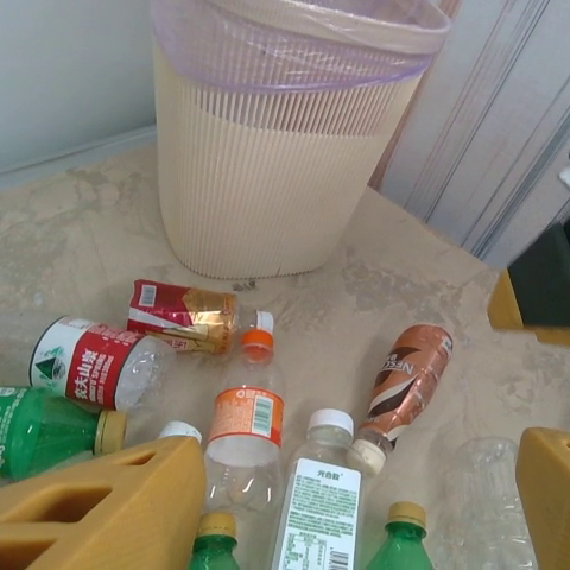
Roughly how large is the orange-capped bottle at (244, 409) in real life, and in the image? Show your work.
Physical span: about 15.5 cm
Edges: (242, 512), (247, 332)
Span in pixels = sqrt((247 - 242)^2 + (512 - 332)^2) = 180 px
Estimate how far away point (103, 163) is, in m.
0.589
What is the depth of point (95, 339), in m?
0.348
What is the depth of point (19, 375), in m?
0.340
